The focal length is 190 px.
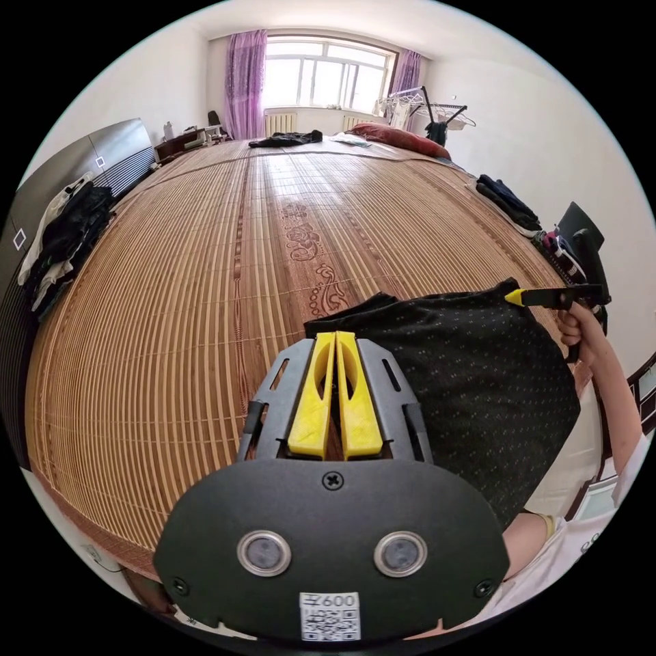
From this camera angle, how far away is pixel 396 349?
20.9 cm

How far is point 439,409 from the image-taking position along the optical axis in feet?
0.582

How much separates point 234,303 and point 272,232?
0.170m

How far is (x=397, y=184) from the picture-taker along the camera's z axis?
1.762ft

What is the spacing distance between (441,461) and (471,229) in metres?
0.630

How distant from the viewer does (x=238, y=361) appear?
0.203 metres

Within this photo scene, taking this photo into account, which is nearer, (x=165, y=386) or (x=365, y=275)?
(x=165, y=386)

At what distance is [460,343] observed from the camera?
0.221m

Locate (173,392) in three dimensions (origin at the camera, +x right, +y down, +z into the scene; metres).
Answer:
(-0.187, 0.069, 0.172)

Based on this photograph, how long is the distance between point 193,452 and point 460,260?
1.815 feet

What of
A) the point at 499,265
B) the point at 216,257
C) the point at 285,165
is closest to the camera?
the point at 216,257

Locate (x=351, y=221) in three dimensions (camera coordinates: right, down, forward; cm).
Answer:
(3.8, -23.6, 36.5)

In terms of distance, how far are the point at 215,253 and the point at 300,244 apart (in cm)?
15.2

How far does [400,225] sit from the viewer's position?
38.7 cm

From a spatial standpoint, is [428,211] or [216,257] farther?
[428,211]

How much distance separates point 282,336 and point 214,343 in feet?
0.281

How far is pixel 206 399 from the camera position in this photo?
176 mm

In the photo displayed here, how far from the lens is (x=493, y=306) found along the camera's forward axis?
0.894ft

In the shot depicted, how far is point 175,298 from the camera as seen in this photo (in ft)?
0.764

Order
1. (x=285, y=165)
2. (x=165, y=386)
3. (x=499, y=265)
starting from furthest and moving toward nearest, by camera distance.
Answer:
(x=285, y=165) → (x=499, y=265) → (x=165, y=386)

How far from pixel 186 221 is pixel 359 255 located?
415 mm

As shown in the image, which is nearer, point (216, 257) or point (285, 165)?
point (216, 257)

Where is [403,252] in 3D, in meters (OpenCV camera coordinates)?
(0.131, -0.151, 0.329)
